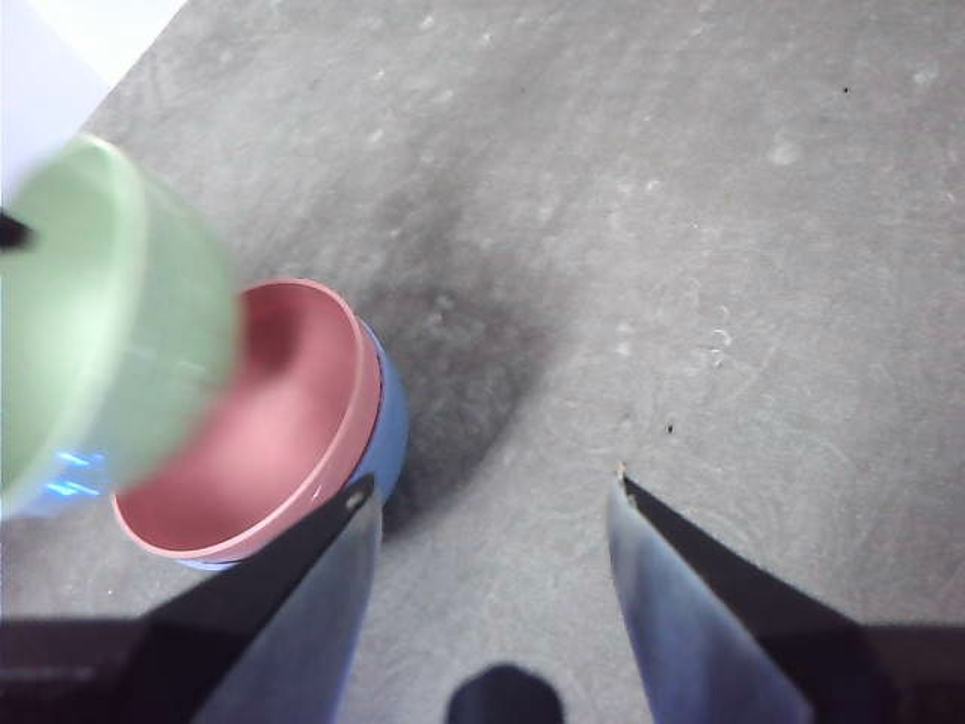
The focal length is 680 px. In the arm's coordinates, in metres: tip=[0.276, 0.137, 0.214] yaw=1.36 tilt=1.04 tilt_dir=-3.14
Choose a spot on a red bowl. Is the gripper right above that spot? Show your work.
Red bowl: at (258, 439)
Going straight down, the gripper lands at: (646, 691)
Gap right in the picture ~ -0.197 m
Gap up in the picture ~ 0.133 m
Picture right, in the arm's axes = (cos(yaw), sin(yaw)) = (cos(1.36), sin(1.36)) = (0.209, 0.978)
Picture up, in the arm's axes = (-sin(yaw), cos(yaw)) = (-0.978, 0.209)
Move = gap right * picture right + gap up * picture up = -0.197 * (0.209, 0.978) + 0.133 * (-0.978, 0.209) = (-0.171, -0.165) m
Goal = tip + move = (0.276, 0.137) + (-0.171, -0.165) = (0.105, -0.028) m
Length of the move = sqrt((-0.171)**2 + (-0.165)**2) = 0.238 m
Lined up (within 0.02 m)? 0.238 >= 0.02, so no
